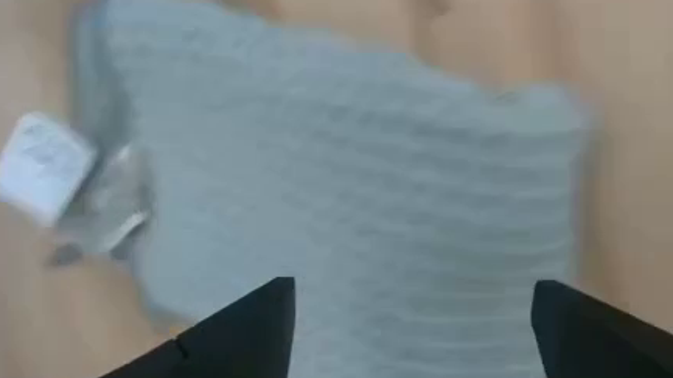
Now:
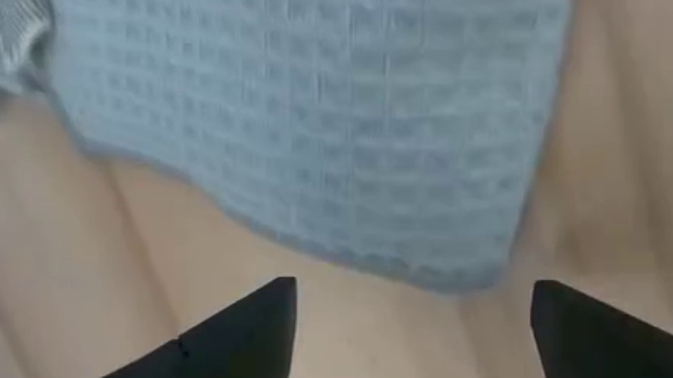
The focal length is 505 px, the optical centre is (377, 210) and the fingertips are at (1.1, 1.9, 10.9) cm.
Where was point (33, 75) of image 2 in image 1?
[122, 250]
